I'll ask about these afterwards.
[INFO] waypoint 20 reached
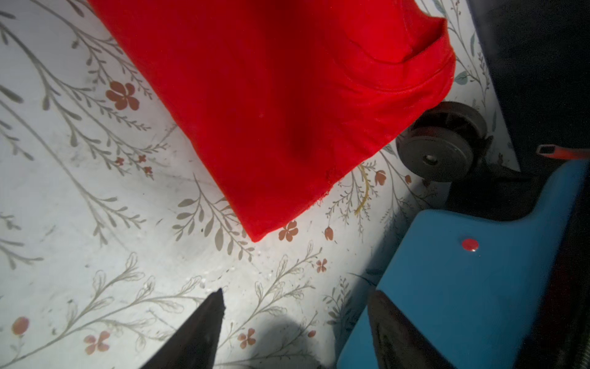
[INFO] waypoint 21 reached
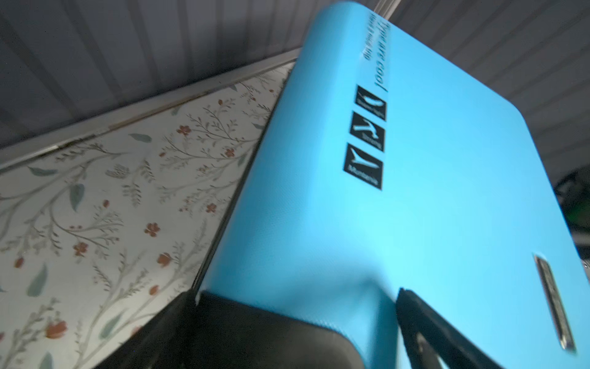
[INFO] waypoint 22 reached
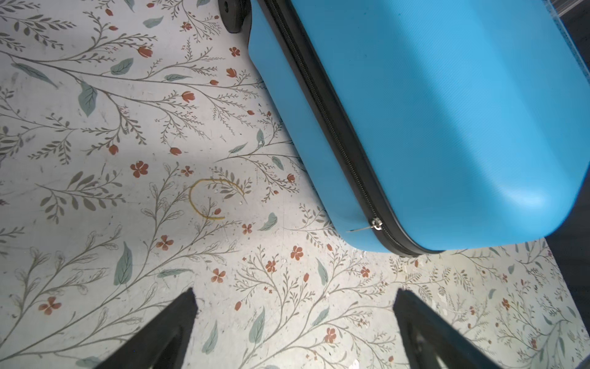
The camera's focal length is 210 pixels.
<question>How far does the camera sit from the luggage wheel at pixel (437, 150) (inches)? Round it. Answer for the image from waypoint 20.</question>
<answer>around 7 in</answer>
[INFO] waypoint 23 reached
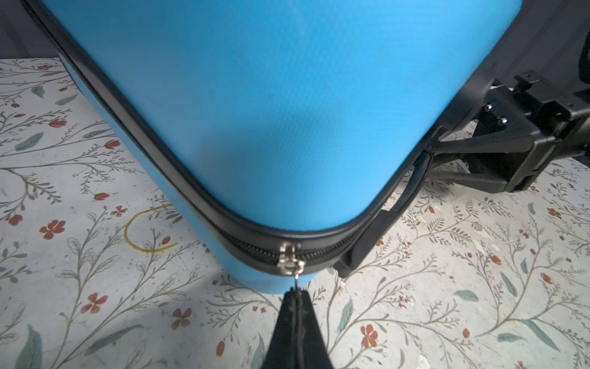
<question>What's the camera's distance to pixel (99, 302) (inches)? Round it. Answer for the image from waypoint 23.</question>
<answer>around 6 in</answer>
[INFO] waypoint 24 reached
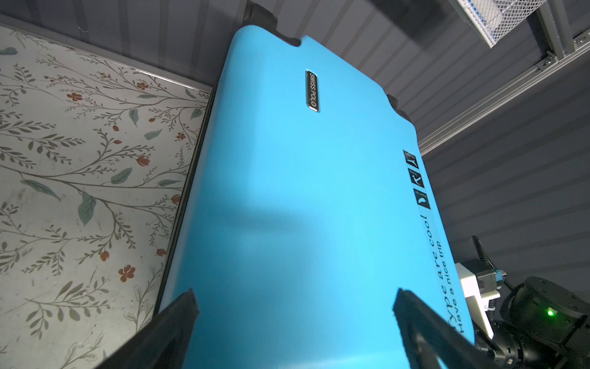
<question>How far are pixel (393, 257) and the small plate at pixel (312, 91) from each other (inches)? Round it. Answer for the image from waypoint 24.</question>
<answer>around 7 in</answer>
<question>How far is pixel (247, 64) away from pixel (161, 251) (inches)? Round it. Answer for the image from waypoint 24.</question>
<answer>around 10 in</answer>
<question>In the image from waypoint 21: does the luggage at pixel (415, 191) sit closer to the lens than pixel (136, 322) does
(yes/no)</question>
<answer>yes</answer>
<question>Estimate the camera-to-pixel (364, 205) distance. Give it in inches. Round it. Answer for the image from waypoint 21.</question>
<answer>around 4 in</answer>
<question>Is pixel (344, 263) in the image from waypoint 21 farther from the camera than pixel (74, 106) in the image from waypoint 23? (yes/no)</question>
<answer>no</answer>
